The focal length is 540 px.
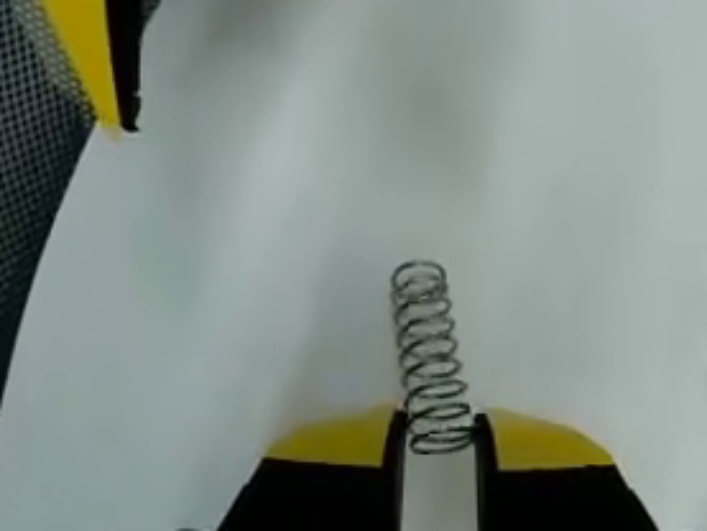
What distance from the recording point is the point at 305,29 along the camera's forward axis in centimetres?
17.5

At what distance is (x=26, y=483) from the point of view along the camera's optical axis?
162mm

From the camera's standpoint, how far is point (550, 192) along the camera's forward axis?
154 mm

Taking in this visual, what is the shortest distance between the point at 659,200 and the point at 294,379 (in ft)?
0.41

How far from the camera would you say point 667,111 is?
0.500 ft

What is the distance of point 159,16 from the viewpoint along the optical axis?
0.18 metres

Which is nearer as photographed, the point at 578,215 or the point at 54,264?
the point at 578,215

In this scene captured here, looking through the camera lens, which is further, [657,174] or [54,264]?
[54,264]

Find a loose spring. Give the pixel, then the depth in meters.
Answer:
(427, 351), 0.152 meters

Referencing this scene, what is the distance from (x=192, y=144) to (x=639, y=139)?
0.15 metres

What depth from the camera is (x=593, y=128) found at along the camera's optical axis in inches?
6.11

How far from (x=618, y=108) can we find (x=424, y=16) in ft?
0.24

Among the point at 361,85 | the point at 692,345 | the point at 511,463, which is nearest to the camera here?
the point at 511,463

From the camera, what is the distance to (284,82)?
6.77 inches

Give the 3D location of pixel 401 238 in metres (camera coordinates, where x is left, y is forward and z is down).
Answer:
(-0.014, 0.158, -0.008)

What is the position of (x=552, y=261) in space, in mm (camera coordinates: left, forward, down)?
(-58, 151, 0)

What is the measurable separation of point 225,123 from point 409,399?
105 millimetres

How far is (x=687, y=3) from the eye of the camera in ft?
0.52
